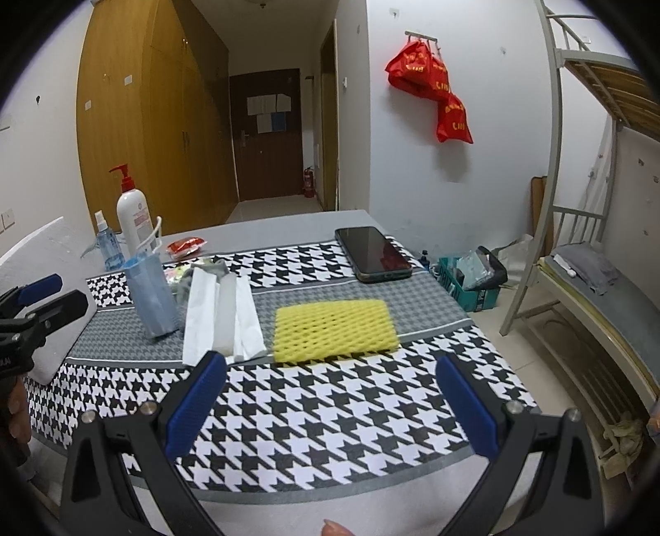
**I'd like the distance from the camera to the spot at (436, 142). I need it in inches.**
46.3 inches.

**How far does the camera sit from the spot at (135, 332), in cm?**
24.0 centimetres.

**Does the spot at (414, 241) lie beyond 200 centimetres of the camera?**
No.

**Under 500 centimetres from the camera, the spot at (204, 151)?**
Yes.

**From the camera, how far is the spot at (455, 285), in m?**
1.372 metres.

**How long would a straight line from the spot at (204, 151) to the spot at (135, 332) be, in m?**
2.494 metres.

